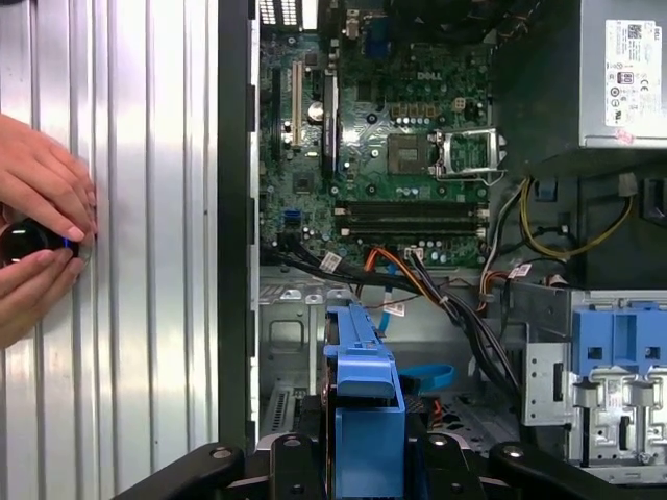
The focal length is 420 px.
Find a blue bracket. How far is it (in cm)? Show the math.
Pixel: (369, 396)
Endpoints: (336, 404), (402, 398)
Size in pixels = √((402 - 336)² + (404 - 398)²) = 66 px
Real size ≈ 2.0 cm
Depth = focal length × real size / size in pixels = 420 × 2.0 / 66 = 12.7 cm
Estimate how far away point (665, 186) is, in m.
0.303
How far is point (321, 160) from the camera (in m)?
0.394
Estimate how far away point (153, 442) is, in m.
0.448
